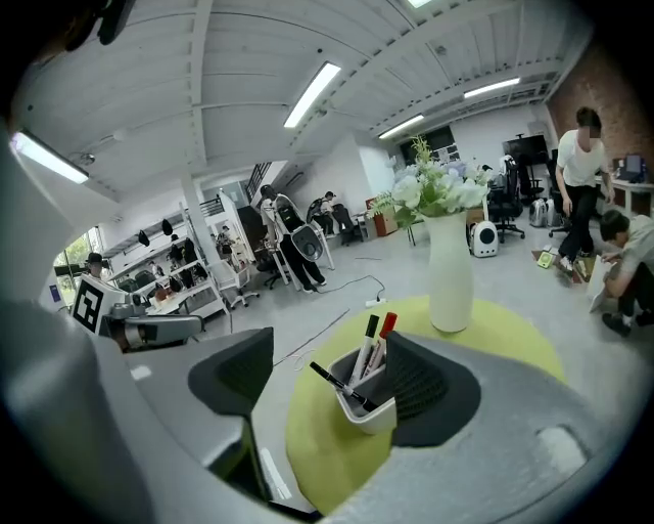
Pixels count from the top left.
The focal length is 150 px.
Which is nearer to us in this shot, the spot at pixel (376, 128) or the black marker @ (365, 344)? -> the black marker @ (365, 344)
checking depth order, the thin black pen @ (332, 381) or the spot at pixel (400, 252) nearer the camera? -> the thin black pen @ (332, 381)
Relative to the camera, is the spot at pixel (422, 252) nearer than the spot at pixel (234, 299)? -> yes
Which lies at the greater depth: the spot at pixel (325, 132) or the spot at pixel (231, 142)? -> the spot at pixel (325, 132)
Distance of the spot at pixel (274, 303) from the lens? -> ~2.16 metres
I'm wondering how far the spot at pixel (422, 252) is from the thin black pen @ (332, 381). -> ~2.43 metres
How far apart are the black marker @ (365, 344) and the spot at pixel (231, 142) in real space, point to point? -> ~3.50 metres
If you measured straight from the spot at pixel (234, 299) to the spot at pixel (400, 252) with a ruler, what would you get? -> ~3.15 metres
